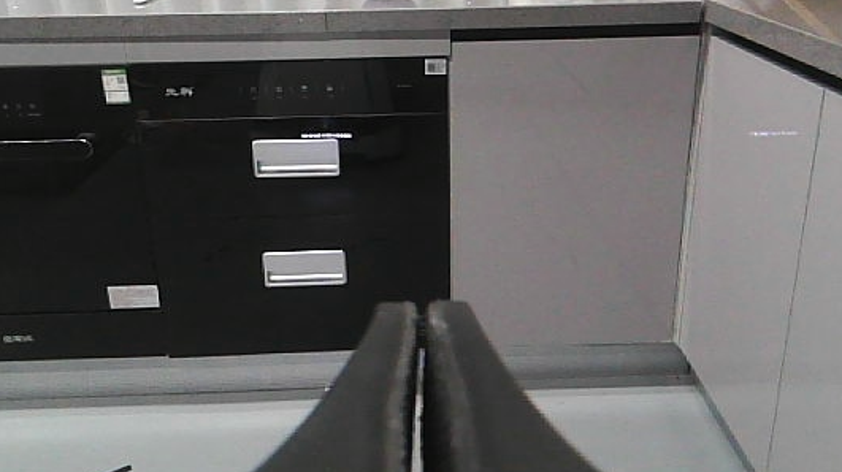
Prompt: Would the black built-in units have to move rightward in the picture to reach its centre?
Response: yes

Prompt: Is the strip of image to the left of the black built-in units wider than the strip to its right?
Response: no

